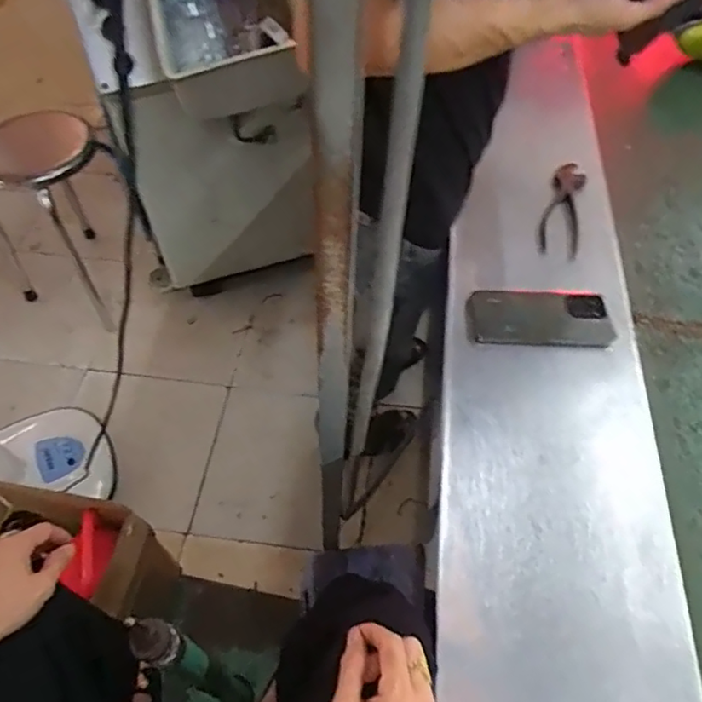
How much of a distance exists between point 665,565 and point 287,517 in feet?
3.16

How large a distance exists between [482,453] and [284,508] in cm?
87.5

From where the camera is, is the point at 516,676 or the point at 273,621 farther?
the point at 273,621

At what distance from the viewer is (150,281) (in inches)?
67.62

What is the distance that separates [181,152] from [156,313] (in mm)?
577

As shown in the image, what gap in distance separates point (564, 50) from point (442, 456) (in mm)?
843

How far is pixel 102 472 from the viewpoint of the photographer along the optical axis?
4.775 feet

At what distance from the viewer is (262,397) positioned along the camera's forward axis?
1.57 m

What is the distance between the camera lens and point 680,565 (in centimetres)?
55.5

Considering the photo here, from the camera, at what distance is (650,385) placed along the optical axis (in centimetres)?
70.3

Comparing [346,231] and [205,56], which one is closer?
[346,231]

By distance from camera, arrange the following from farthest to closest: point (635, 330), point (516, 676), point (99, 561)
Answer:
point (99, 561) → point (635, 330) → point (516, 676)

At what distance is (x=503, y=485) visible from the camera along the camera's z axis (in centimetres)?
60.5

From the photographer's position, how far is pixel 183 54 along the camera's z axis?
1.03 metres

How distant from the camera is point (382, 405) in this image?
1.53m

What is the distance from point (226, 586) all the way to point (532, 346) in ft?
3.04

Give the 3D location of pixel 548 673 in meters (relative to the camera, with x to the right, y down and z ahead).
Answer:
(0.174, 0.284, 0.512)

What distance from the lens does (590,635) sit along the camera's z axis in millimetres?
528

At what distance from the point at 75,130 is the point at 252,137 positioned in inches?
22.20

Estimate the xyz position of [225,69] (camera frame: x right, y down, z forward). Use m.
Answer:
(-0.220, -0.493, 1.015)

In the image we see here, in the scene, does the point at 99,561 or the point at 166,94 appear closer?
the point at 99,561

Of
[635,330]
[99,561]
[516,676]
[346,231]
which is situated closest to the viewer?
[346,231]

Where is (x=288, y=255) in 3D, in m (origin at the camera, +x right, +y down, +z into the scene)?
(-0.191, -0.292, 1.766)
